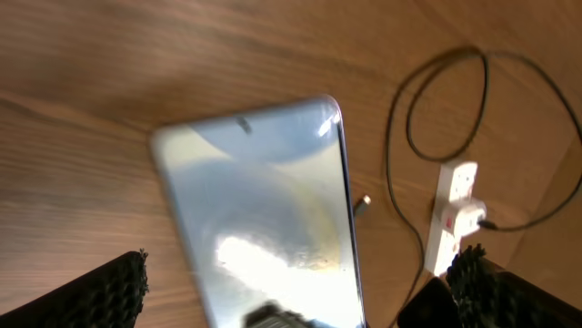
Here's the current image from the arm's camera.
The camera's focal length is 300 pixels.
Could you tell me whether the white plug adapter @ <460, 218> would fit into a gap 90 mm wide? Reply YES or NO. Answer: YES
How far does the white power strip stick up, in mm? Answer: 57 mm
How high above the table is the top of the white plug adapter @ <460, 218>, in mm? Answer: 59 mm
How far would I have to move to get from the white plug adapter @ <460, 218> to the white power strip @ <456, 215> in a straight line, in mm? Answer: 7 mm
